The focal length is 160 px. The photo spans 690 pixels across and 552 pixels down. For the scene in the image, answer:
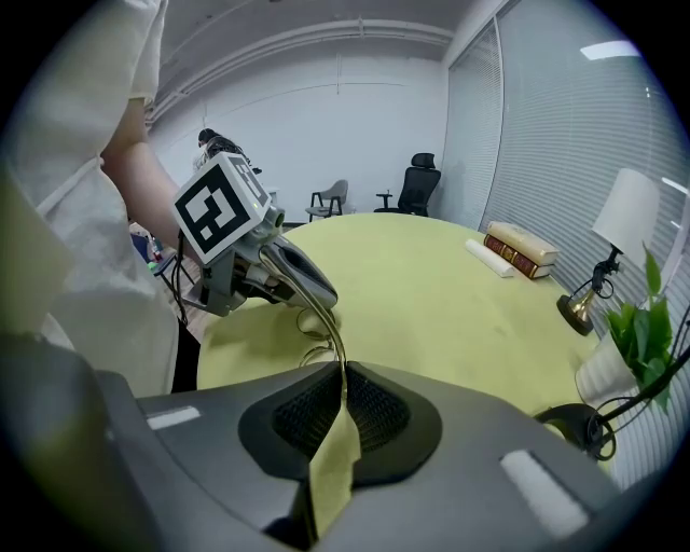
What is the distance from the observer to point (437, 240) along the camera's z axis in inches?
18.59

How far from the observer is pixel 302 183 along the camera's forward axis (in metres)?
2.243

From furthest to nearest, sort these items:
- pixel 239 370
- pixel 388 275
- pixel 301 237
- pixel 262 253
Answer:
1. pixel 301 237
2. pixel 388 275
3. pixel 239 370
4. pixel 262 253

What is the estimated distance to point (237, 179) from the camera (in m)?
0.090

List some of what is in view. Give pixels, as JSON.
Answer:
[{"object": "glasses", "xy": [330, 322]}]

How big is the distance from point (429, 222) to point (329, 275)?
1.838 ft

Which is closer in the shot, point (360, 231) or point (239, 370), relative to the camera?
point (239, 370)

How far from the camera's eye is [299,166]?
6.896ft

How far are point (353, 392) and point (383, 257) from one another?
0.323 m

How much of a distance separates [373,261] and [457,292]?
0.185 m

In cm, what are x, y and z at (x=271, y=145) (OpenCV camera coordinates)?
(-112.6, -204.7, 195.4)

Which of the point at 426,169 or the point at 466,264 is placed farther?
the point at 426,169

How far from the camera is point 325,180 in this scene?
7.095ft

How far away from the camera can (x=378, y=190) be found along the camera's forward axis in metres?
2.092

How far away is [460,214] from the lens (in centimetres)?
127.4

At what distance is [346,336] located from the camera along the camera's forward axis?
204mm

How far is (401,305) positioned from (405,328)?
0.143ft

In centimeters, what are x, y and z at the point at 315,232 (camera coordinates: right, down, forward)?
(-9.4, -14.8, 50.8)
